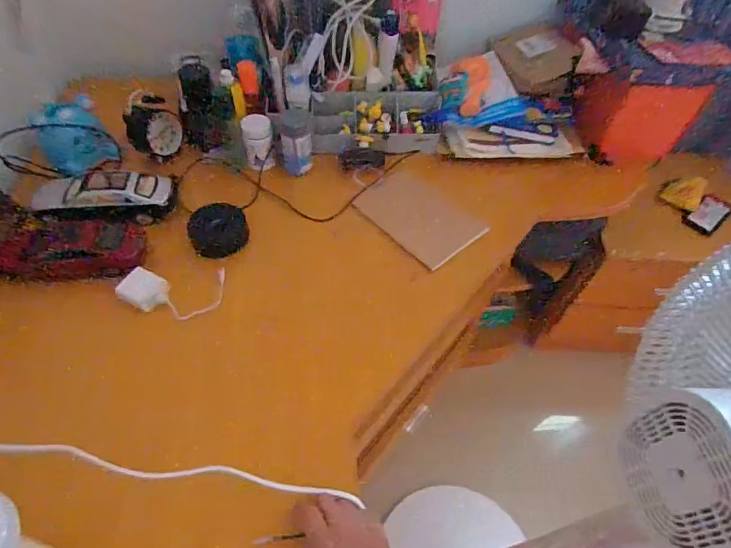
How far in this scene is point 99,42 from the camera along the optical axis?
2.220 feet

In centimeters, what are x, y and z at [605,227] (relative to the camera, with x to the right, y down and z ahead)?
(51.7, -10.1, 96.6)

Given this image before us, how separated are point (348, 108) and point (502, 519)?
3.092ft

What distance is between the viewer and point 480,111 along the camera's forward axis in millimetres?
835

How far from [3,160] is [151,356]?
380 millimetres

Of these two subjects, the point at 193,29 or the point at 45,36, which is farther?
the point at 193,29

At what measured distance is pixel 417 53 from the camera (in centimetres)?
80.6

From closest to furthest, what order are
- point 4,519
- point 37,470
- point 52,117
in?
point 4,519 → point 37,470 → point 52,117

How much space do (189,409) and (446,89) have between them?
0.693m

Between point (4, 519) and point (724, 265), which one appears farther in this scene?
point (724, 265)

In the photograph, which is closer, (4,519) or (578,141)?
(4,519)

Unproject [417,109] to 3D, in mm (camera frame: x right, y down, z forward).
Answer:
(96, -301, 819)

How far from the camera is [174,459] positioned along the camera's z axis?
591mm

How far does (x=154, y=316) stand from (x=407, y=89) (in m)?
0.572

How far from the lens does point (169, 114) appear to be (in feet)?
2.541

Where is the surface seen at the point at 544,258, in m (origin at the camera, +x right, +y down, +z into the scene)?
(0.425, -0.036, 1.061)

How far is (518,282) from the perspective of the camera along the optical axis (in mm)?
1125

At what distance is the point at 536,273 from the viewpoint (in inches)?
43.03

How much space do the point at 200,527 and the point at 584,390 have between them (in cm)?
93.4

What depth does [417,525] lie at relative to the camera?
1018 millimetres

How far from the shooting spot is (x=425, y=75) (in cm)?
81.8

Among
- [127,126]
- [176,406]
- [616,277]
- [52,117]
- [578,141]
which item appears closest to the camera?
[176,406]

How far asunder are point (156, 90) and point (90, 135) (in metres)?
0.129
